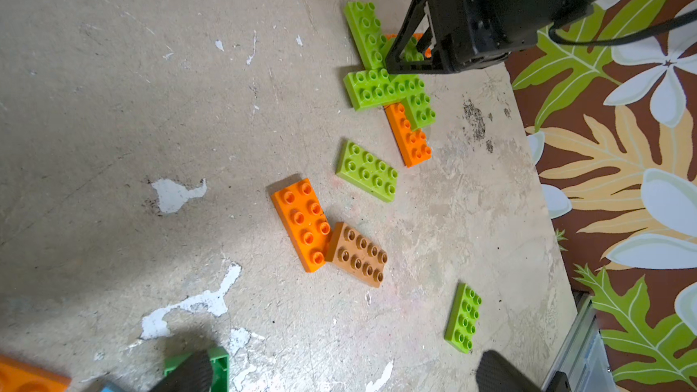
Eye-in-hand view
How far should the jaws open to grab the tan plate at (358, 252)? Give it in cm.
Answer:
3.2 cm, roughly.
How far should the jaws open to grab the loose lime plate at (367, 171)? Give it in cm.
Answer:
3.2 cm, roughly.
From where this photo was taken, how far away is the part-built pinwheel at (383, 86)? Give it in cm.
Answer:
Maybe 27.0 cm.
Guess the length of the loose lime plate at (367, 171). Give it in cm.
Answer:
6.2 cm, roughly.
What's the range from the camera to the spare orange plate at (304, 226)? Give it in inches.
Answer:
The depth is 8.3 in.
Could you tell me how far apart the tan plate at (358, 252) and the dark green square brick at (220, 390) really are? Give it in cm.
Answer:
My estimate is 12.5 cm.
